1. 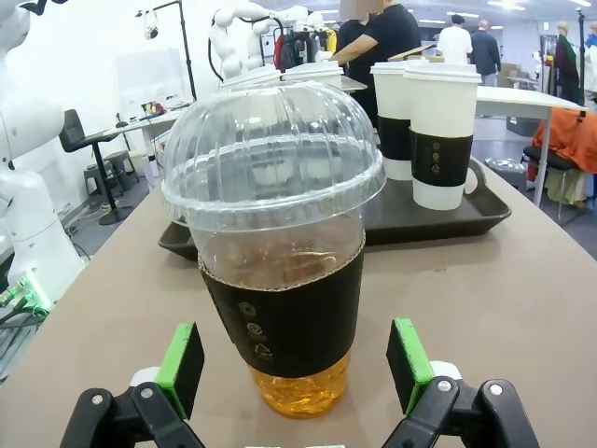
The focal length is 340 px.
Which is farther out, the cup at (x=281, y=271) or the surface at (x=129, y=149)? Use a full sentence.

When the cup at (x=281, y=271) and the surface at (x=129, y=149) are compared by camera distance, the farther is the surface at (x=129, y=149).

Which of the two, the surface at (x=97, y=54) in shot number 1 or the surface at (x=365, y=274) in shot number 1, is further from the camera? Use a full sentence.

Of the surface at (x=97, y=54) in shot number 1 and the surface at (x=365, y=274) in shot number 1, the one with the larger depth is the surface at (x=97, y=54) in shot number 1.

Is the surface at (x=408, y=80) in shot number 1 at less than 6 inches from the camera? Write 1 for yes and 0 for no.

0

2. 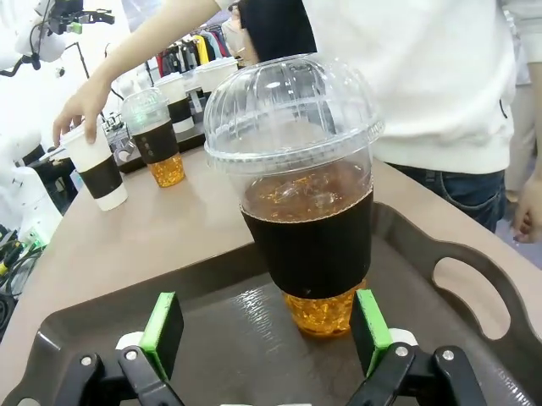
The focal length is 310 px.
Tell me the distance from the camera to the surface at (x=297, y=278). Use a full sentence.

In camera coordinates, the surface at (x=297, y=278) has a depth of 6.5 inches.

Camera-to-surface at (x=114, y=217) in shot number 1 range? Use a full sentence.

The surface at (x=114, y=217) in shot number 1 has a depth from the camera of 110.5 inches.

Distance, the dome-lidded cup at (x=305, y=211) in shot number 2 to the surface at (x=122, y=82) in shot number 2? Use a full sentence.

A straight line from the dome-lidded cup at (x=305, y=211) in shot number 2 to the surface at (x=122, y=82) in shot number 2 would be 101.3 inches long.

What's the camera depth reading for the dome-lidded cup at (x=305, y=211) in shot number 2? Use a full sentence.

The camera is separated from the dome-lidded cup at (x=305, y=211) in shot number 2 by 5.4 inches.

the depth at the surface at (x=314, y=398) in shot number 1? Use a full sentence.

The surface at (x=314, y=398) in shot number 1 has a depth from the camera of 6.8 inches.

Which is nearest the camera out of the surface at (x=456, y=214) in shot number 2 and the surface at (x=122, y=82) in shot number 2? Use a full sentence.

Of the surface at (x=456, y=214) in shot number 2 and the surface at (x=122, y=82) in shot number 2, the one in front from the camera's view is the surface at (x=456, y=214) in shot number 2.

